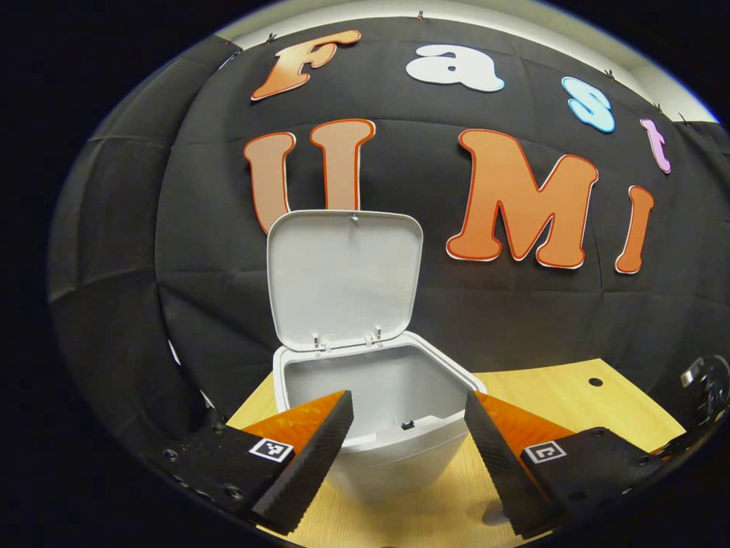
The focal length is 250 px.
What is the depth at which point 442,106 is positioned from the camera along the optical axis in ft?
1.302

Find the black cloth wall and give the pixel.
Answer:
(113, 251)

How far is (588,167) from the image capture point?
342 millimetres

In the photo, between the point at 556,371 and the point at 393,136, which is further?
the point at 556,371

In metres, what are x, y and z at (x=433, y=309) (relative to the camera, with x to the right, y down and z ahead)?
(0.161, 0.095, 0.551)

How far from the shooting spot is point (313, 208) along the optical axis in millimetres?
504

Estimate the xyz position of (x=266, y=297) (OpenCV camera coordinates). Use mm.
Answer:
(-266, 69, 613)

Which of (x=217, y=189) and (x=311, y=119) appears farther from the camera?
(x=217, y=189)

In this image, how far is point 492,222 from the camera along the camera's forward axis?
1.473 ft

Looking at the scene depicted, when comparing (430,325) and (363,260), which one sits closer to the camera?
(363,260)

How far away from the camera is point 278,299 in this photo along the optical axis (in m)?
0.305

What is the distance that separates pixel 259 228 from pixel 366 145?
1.084 ft

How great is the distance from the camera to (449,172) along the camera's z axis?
0.436m

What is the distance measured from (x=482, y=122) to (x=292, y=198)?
463mm

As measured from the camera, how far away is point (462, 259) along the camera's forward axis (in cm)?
49.0

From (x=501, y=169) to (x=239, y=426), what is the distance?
0.906m

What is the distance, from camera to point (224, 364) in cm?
66.3

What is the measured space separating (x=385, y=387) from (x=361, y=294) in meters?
0.240

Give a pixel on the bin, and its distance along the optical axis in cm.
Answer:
(379, 396), 43.6 cm
